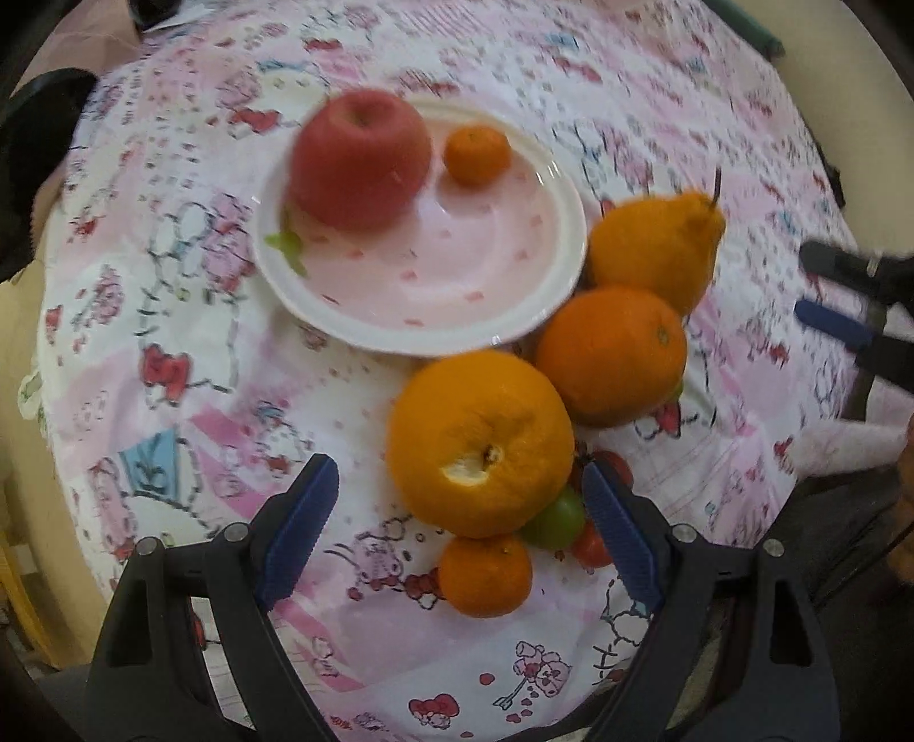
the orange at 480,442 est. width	0.074 m.
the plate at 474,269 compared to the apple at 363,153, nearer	The apple.
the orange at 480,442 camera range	0.122 m.
